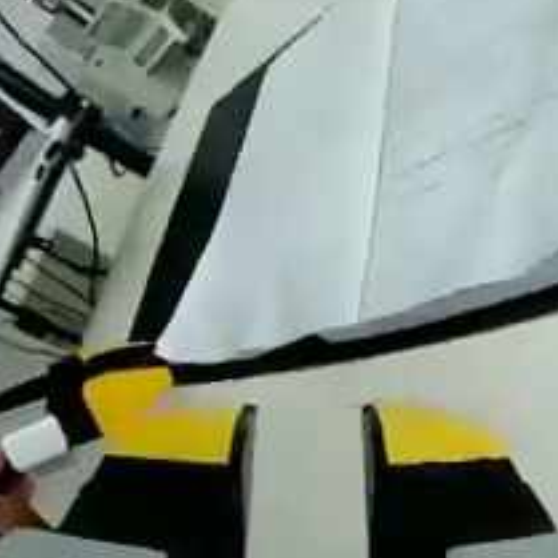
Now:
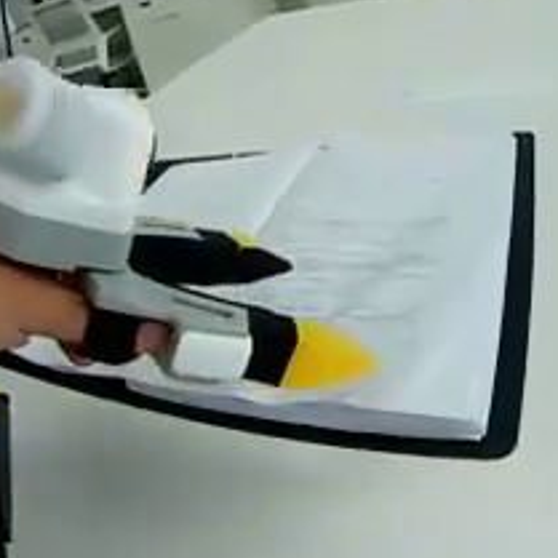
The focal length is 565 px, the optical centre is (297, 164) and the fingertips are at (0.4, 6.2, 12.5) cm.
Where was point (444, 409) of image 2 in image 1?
out of view
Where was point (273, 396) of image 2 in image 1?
[513, 263]
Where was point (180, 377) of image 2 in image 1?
[383, 304]
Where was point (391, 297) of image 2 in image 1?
out of view
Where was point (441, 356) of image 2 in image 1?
out of view
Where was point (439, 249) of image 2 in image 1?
out of view
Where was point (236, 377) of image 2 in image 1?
[453, 266]
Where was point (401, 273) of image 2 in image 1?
out of view
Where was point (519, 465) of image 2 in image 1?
out of view
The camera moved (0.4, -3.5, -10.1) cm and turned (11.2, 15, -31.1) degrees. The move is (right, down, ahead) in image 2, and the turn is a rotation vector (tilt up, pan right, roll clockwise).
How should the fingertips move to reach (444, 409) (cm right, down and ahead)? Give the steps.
Same point in image 1: out of view, so can't triangulate
Depth by eye ≈ 23.8 cm
Right of the camera ≈ 6.8 cm
Down from the camera ≈ 11.3 cm
From the fingertips = (right, down, depth) − fingertips = (6.8, 11.3, 23.8) − (0.4, 6.2, 12.5) = (6.4, 5.1, 11.3) cm
Between the fingers? no
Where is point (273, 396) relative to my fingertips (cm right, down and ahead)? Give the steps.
Same point in image 1: (513, 263)
Lens distortion: too large to triangulate
Depth by eye ≈ 27.6 cm
Right of the camera ≈ -1.2 cm
Down from the camera ≈ 12.1 cm
From the fingertips = (right, down, depth) − fingertips = (-1.2, 12.1, 27.6) − (0.4, 6.2, 12.5) = (-1.6, 5.9, 15.1) cm
Between the fingers? no
